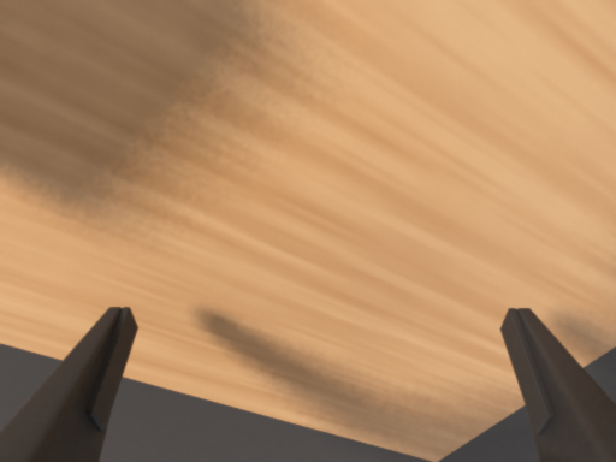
Input: Going by depth from the camera, is the point at (249,252) the nearer one relative to the point at (522,46)? True or false?
Output: false
Input: What's the distance from my viewpoint to the point at (438,66)? Round it.
Output: 4 inches
Input: Tell me the distance from the viewpoint to the point at (30,383). Round it.
Output: 6 inches
Input: Now find how far the point at (30,383) is from the point at (602,52). Round it.
Output: 7 inches
Input: What is the distance between the camera and the point at (336,369)? Round it.
Output: 6 inches
